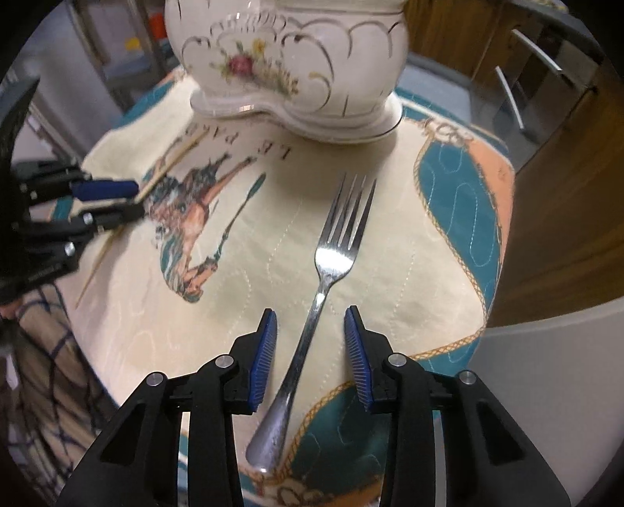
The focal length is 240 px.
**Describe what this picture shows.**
A gripper with blue pads is positioned over a fork on a patterned cloth-covered surface, with a white floral ceramic pot behind it and another gripper at the left near a thin wooden stick.

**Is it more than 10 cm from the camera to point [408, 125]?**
yes

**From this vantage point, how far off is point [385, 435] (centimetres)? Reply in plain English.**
The distance between the lens and point [385, 435] is 10 cm.

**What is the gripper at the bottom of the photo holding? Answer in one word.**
Nothing

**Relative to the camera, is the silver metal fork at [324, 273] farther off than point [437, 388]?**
yes

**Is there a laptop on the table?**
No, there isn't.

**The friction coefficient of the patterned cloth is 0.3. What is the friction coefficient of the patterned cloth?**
It is 0.3.

